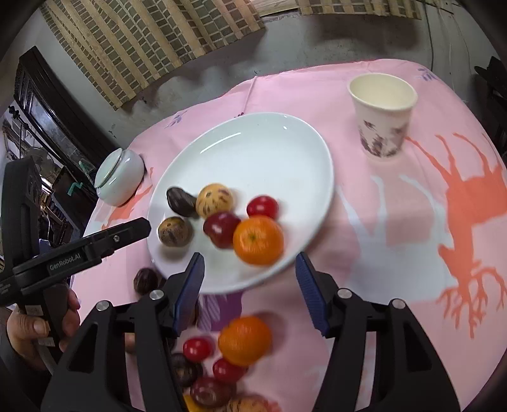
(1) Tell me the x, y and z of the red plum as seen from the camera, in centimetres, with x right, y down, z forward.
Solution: (-2.9, 2.1, 18.4)
